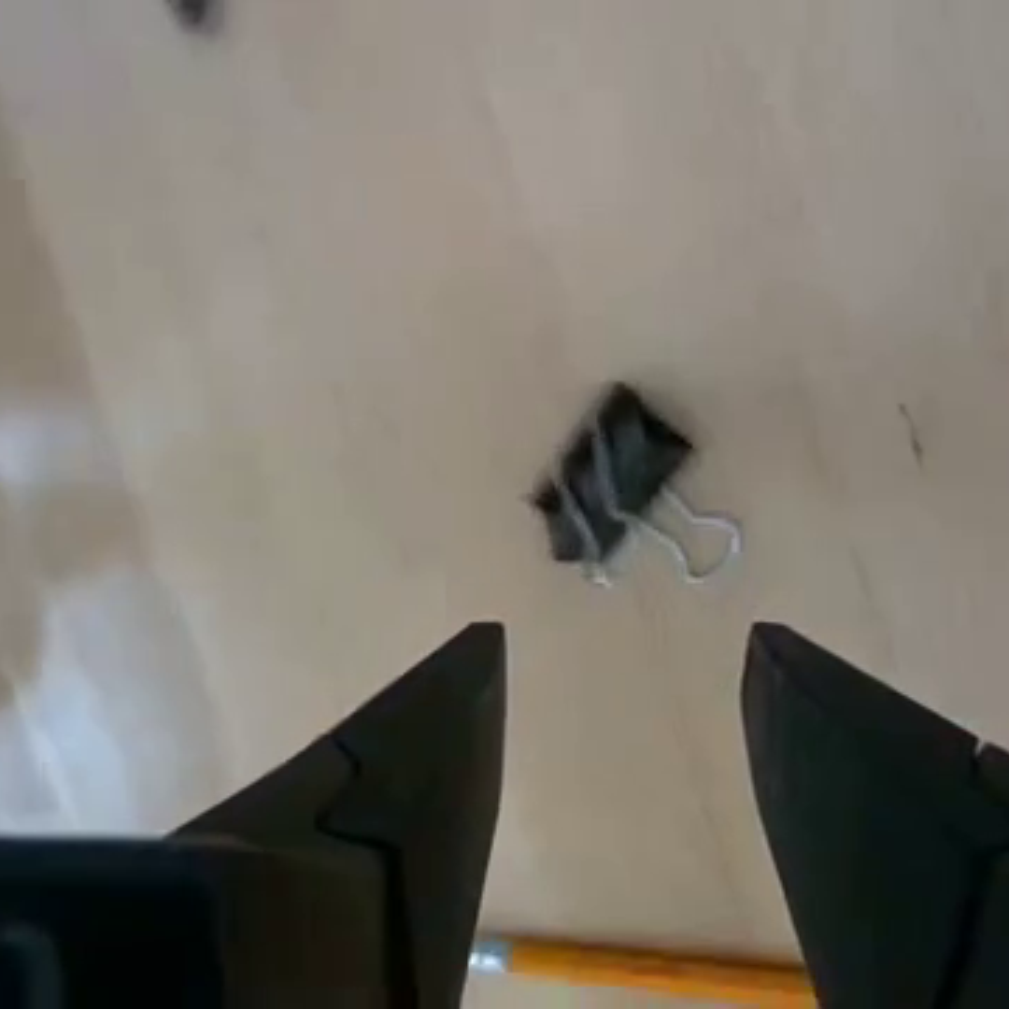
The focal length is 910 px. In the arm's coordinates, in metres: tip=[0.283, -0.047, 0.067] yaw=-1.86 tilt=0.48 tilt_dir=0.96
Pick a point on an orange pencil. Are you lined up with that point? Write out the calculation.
Orange pencil: at (634, 971)
Spot straight below the gripper: (769, 543)
Offset right in the picture ≈ -0.026 m
Offset up in the picture ≈ -0.104 m
Picture right, in the arm's axes = (cos(yaw), sin(yaw)) = (cos(-1.86), sin(-1.86)) = (-0.285, -0.958)
Picture up, in the arm's axes = (-sin(yaw), cos(yaw)) = (0.958, -0.285)
Move = offset right × picture right + offset up × picture up = -0.026 × (-0.285, -0.958) + (-0.104) × (0.958, -0.285) = (-0.092, 0.055) m
Goal = tip + move = (0.283, -0.047) + (-0.092, 0.055) = (0.191, 0.008) m
Length of the move = √((-0.092)² + 0.055²) = 0.107 m
Lined up (within 0.02 m)? 0.107 ≥ 0.02, so no
